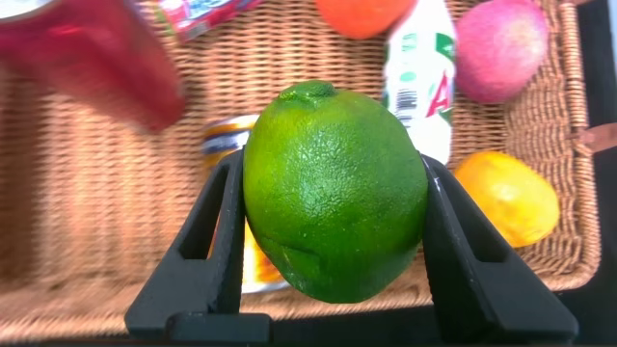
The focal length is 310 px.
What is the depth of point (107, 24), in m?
0.106
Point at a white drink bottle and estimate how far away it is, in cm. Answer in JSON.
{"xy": [417, 71], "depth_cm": 21.0}
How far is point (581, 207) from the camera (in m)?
0.217
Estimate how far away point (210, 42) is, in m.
0.235
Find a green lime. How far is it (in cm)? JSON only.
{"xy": [335, 188], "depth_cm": 8.9}
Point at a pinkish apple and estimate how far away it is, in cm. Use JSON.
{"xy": [499, 50], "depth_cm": 21.2}
